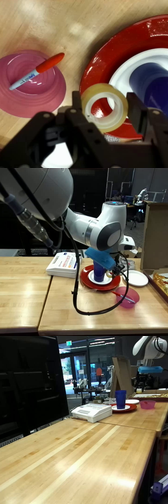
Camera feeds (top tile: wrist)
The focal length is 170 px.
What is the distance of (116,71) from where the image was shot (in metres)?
0.288

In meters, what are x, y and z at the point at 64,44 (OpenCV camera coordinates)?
(-0.031, -0.063, 0.271)

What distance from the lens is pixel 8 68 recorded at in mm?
273

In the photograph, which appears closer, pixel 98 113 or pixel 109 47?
pixel 109 47

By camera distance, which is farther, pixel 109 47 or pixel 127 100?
pixel 109 47

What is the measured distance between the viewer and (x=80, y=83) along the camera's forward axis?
287 millimetres

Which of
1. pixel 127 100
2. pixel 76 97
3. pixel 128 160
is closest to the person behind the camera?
pixel 128 160

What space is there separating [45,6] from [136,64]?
0.173 meters

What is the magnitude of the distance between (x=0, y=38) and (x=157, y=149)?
25.3 centimetres

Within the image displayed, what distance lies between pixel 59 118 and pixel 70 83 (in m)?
0.192

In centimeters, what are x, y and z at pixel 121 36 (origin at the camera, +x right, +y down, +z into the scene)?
(5.4, -6.9, 25.5)

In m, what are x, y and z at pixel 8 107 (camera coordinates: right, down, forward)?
(-0.127, 0.040, 0.283)

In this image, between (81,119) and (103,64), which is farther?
(103,64)

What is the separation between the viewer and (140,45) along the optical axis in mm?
278

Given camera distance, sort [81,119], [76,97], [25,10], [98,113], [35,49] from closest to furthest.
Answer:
[81,119]
[76,97]
[25,10]
[35,49]
[98,113]

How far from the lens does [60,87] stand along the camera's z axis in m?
0.286

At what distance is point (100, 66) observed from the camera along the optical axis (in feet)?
0.914

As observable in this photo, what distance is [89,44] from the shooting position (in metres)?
0.278

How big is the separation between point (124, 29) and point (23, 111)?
21.0 cm

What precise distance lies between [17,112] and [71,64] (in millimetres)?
124

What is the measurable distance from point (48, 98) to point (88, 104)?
0.161 metres

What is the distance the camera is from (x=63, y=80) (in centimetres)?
26.5

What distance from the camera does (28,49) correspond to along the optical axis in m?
0.266
